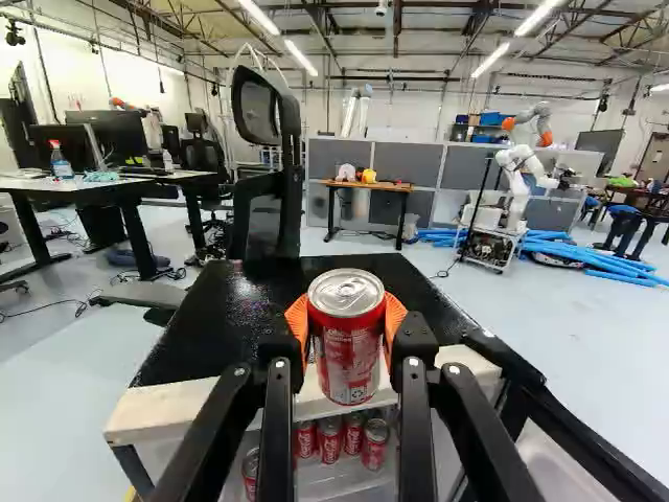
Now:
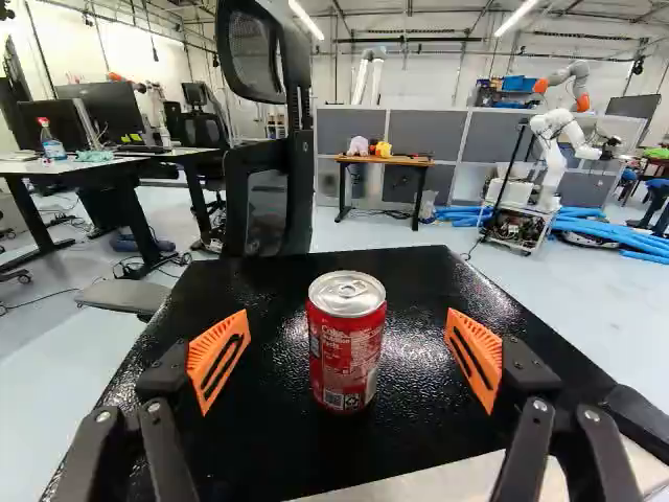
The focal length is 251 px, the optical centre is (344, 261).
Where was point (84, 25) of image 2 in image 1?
[90, 53]
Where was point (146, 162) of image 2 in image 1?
[150, 183]
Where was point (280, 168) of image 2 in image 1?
[276, 193]
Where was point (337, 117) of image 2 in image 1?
[327, 147]
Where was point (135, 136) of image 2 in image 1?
[139, 159]
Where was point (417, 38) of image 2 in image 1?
[402, 77]
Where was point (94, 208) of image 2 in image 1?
[94, 224]
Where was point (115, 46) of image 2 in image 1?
[120, 74]
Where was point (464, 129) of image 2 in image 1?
[441, 160]
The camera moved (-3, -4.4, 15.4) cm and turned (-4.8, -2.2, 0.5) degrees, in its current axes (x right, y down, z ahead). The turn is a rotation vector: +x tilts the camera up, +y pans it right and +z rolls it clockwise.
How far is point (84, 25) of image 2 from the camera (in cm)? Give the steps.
Match in image 1: (90, 53)
Lens distortion: too large to triangulate
Estimated depth ≈ 482.9 cm
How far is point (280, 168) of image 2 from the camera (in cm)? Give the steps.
Match in image 1: (276, 193)
Lens distortion: small
Without the rotation = (276, 193) rotated by (4.8, 2.2, -0.5) degrees = (284, 171)
Parallax in x = 284 - 280 = 4 px, too small to triangulate
Estimated depth ≈ 57.7 cm
